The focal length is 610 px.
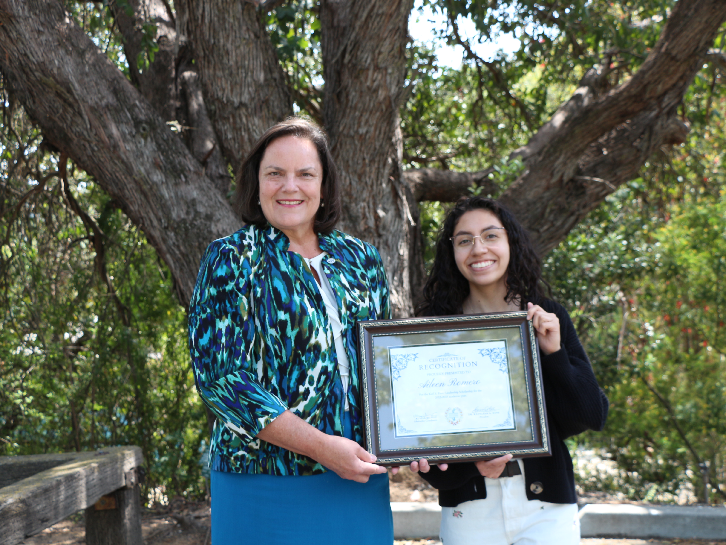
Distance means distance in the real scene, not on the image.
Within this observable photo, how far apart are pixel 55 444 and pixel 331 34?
4.11 metres

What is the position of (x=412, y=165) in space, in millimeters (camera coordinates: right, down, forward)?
(584, -1263, 7223)

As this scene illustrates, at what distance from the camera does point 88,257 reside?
6.24 metres

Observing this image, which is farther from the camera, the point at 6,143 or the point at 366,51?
the point at 6,143

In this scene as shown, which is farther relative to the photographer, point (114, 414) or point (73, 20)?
point (114, 414)

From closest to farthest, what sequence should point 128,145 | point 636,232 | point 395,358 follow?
1. point 395,358
2. point 128,145
3. point 636,232

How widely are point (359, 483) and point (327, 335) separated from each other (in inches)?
19.3

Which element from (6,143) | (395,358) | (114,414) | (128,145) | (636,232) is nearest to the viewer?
(395,358)

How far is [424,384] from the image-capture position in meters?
1.98

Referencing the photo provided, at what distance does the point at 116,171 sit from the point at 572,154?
344 centimetres

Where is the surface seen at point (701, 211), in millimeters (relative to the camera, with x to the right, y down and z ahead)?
(3567, -647, 6497)

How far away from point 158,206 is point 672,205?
26.7 feet

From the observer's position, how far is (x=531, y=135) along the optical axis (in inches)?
270

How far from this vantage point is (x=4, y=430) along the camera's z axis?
17.3 feet

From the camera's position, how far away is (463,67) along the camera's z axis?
658 centimetres

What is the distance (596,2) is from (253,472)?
6.32m

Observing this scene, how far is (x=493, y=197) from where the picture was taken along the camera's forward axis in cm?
545

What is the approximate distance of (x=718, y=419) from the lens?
6.46 meters

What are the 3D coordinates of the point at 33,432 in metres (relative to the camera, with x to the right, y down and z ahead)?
(-2.84, 1.37, 5.22)

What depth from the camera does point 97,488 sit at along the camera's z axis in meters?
2.95

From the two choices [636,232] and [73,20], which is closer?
[73,20]

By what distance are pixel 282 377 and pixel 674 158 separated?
7145 millimetres

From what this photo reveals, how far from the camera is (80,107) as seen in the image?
3415 mm
